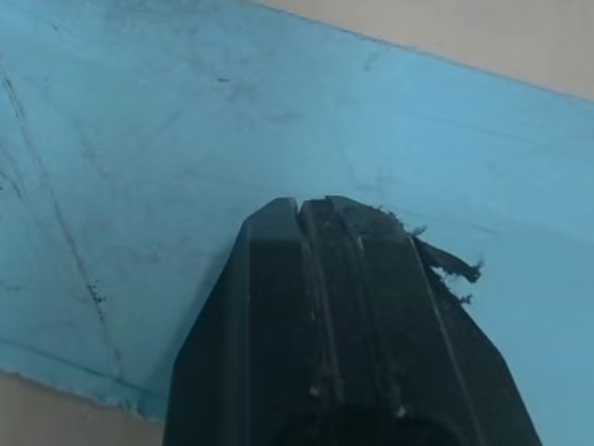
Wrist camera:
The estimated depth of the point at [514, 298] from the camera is 0.098 m.
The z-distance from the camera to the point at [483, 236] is 0.103 m.
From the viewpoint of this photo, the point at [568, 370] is 0.094 m away.
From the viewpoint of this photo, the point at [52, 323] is 0.088 m away.
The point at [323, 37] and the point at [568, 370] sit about 0.068 m from each other.
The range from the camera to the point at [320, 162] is 0.105 m.
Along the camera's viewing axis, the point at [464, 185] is 0.106 m out.
